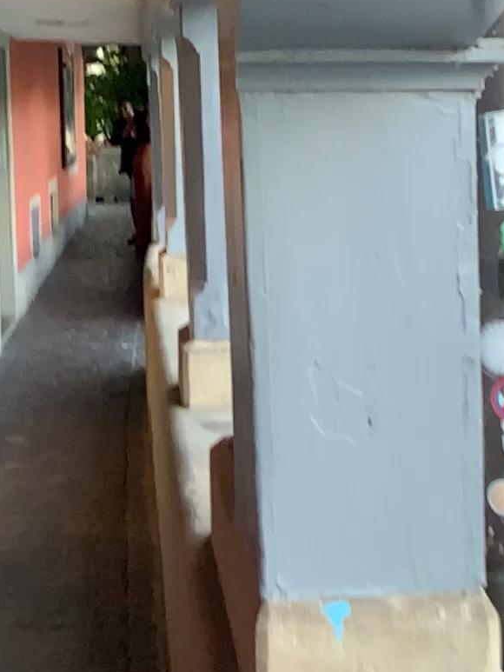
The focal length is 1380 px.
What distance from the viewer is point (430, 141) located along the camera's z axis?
171cm

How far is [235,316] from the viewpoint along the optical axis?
174 cm

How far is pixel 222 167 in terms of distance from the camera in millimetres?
1702

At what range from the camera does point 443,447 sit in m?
1.78

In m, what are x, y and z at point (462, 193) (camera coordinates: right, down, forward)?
(0.26, -0.18, 1.73)

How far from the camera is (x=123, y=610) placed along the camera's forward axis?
4.10 meters

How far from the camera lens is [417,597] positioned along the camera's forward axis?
1798 millimetres

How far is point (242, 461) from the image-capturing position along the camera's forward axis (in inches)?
71.0

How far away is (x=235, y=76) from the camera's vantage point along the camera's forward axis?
1.66 metres

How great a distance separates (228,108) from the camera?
1681mm
